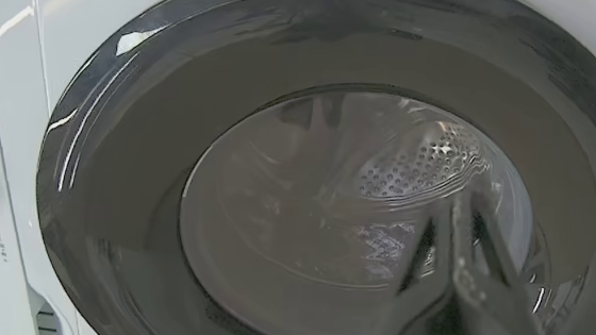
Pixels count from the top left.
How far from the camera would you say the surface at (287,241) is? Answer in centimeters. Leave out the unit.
50.6
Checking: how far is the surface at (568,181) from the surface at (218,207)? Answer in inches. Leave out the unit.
11.2
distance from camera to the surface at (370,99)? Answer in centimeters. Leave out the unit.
39.6
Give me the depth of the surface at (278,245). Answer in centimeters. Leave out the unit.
50.7
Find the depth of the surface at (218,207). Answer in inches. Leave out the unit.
18.6
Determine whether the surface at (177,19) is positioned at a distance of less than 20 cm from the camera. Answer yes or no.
No.
